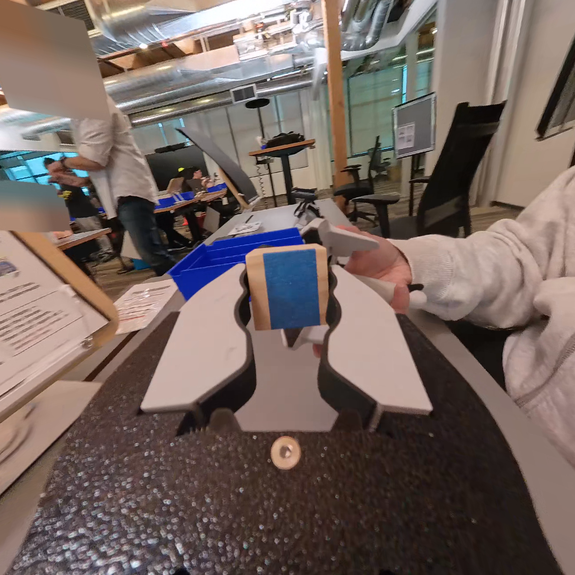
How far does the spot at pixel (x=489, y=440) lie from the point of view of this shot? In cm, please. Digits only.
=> 5.5
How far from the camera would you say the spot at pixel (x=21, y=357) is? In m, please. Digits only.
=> 0.270
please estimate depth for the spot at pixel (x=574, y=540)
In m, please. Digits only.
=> 0.164
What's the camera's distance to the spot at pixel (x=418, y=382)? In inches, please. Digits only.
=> 2.6
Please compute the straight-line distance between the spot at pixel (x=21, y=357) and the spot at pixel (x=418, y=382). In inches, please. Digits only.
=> 15.6
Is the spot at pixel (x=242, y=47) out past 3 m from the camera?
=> Yes
